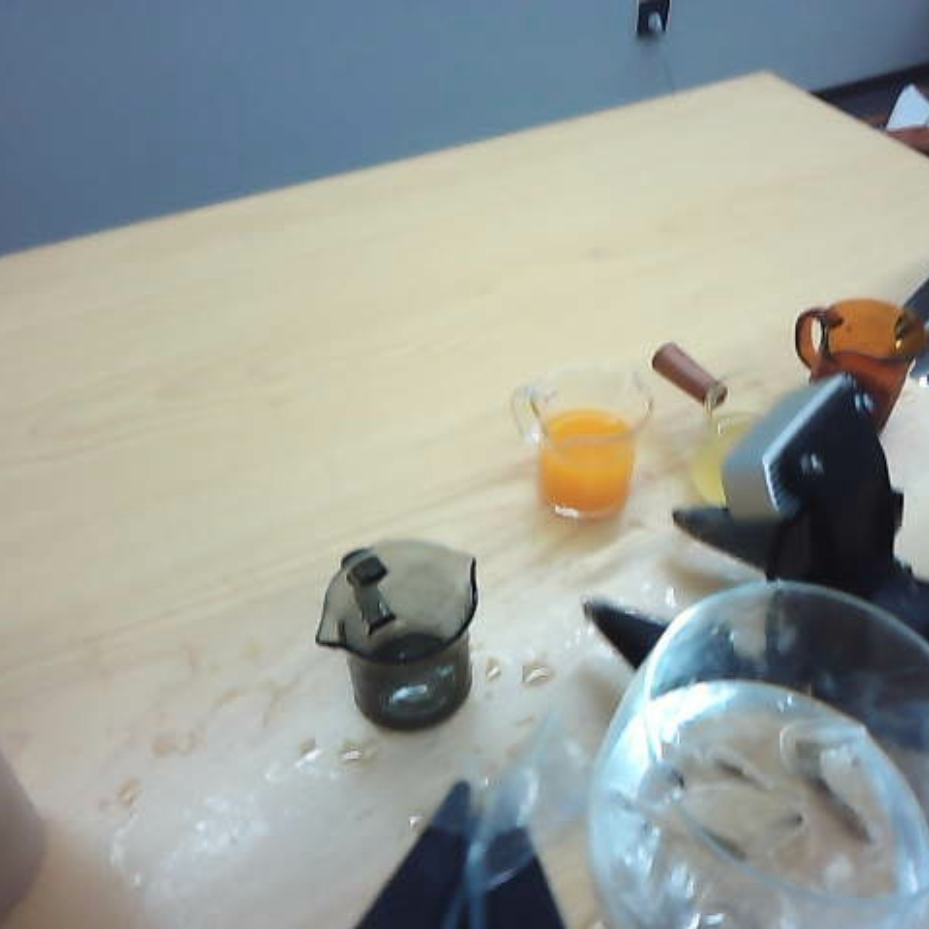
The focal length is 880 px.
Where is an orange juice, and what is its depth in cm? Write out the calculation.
Pixel: (589, 444)
Edge pixels: (587, 409), (587, 515)
Apparent span = 515 − 409 = 106 px
Physical span ≈ 5.6 cm
Depth = focal length × physical span / apparent span = 880 × 5.6 / 106 = 46.5 cm
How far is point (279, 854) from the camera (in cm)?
33.0
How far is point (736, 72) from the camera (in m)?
2.35
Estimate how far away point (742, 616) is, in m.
0.18
